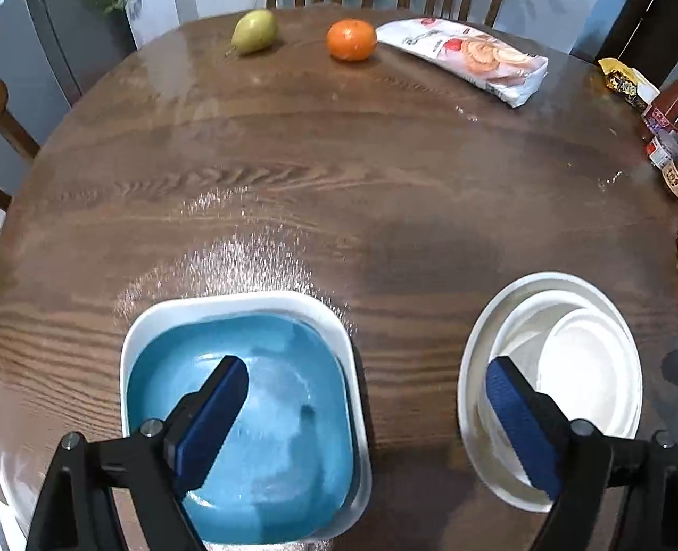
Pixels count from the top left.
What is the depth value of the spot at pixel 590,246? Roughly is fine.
24 cm.
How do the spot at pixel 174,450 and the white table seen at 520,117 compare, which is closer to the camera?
Not found.
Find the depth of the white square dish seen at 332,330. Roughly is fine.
18 cm.
